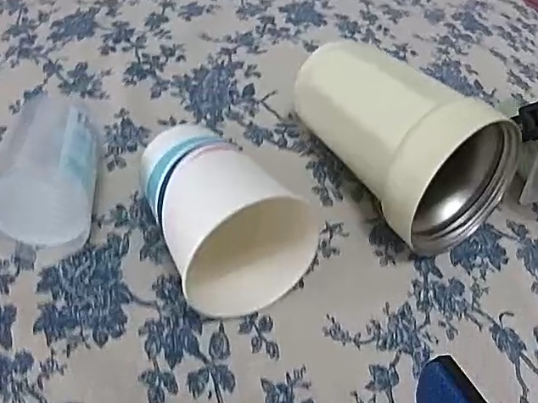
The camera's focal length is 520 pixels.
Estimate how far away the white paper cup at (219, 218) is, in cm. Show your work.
True size ≈ 5.9 cm
Edge pixels: (179, 271), (259, 167)
Apparent size = √((259 − 179)² + (271 − 167)²) = 131 px
Distance from the camera = focal length × true size ÷ apparent size = 520 × 5.9 ÷ 131 = 23.4 cm
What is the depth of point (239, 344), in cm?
24.2
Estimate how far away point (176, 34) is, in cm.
45.5
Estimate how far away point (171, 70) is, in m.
0.413
